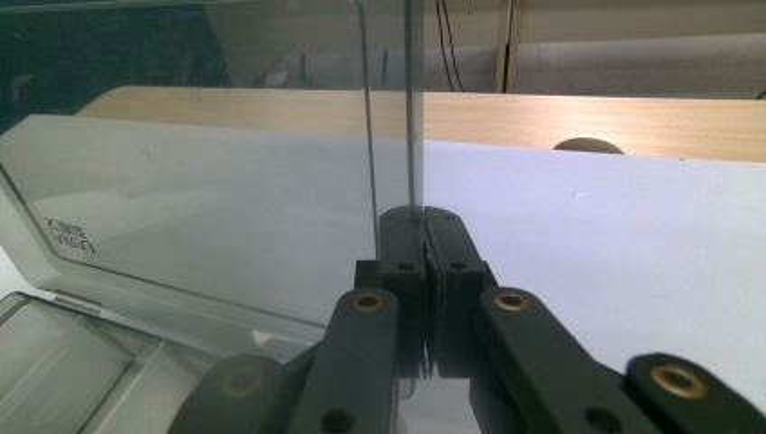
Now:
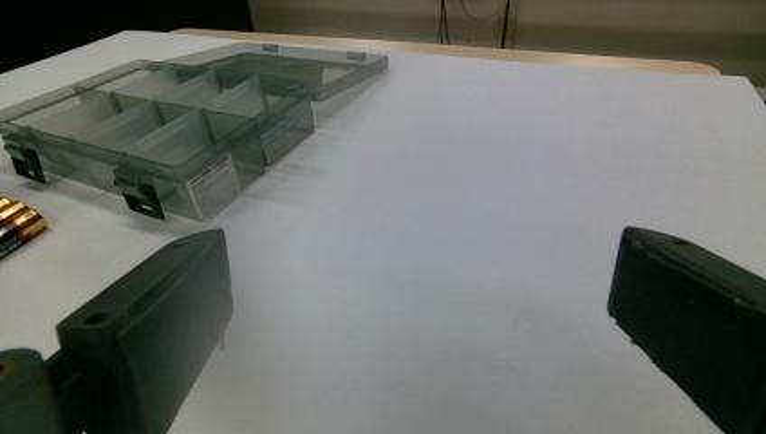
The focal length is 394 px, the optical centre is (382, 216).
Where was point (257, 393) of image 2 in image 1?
out of view
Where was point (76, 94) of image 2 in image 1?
out of view
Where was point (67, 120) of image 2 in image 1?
out of view
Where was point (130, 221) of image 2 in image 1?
out of view
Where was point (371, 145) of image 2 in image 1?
out of view
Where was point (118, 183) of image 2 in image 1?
out of view
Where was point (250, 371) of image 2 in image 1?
out of view
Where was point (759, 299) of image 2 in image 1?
on the gripper
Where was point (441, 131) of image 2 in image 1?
out of view
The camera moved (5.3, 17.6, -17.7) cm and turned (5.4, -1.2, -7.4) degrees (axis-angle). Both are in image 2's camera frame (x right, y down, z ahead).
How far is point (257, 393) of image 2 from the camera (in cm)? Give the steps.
In image 1: out of view, so can't triangulate
Depth ≈ 15.4 cm
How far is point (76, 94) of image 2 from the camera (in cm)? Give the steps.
In image 1: out of view, so can't triangulate
Depth ≈ 31.9 cm
